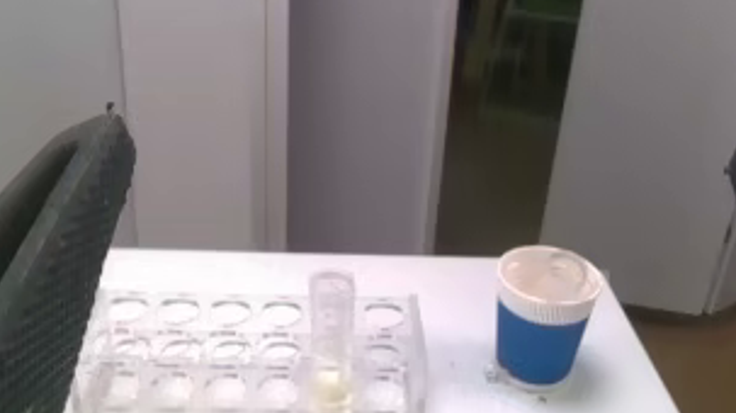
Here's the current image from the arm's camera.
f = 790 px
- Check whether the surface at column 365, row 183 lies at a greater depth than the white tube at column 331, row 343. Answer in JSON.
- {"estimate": true}
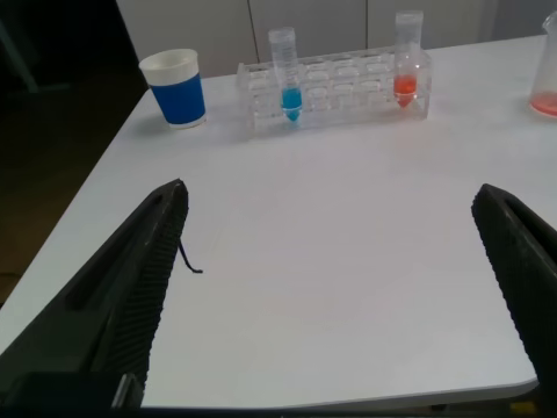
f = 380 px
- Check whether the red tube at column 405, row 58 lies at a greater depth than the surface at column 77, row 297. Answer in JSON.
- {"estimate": true}
